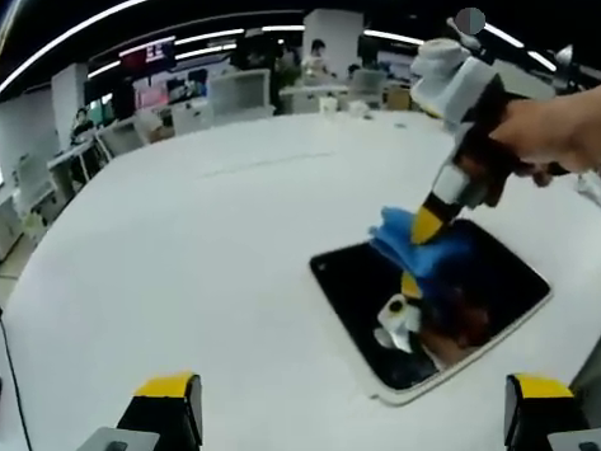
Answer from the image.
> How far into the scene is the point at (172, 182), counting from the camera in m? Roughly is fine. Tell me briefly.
0.54 m or so.
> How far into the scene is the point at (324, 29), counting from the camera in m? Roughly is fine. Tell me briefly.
4.80 m or so.
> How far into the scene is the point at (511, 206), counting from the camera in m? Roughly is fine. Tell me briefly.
0.36 m or so.
